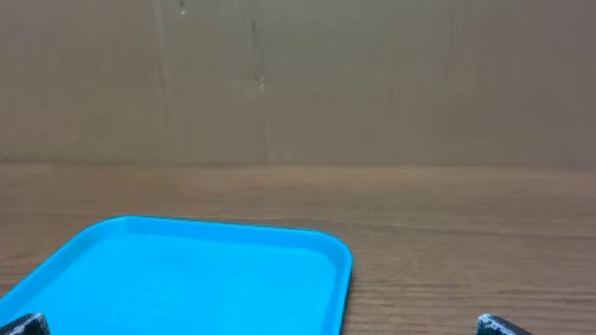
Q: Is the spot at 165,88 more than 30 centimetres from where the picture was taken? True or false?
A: True.
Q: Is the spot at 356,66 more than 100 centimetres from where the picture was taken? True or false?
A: False.
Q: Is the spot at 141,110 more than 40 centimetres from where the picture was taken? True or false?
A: True.
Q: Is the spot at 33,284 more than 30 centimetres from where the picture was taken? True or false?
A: True.
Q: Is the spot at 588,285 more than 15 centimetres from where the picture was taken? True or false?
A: True.
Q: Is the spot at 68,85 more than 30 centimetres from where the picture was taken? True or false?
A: True.
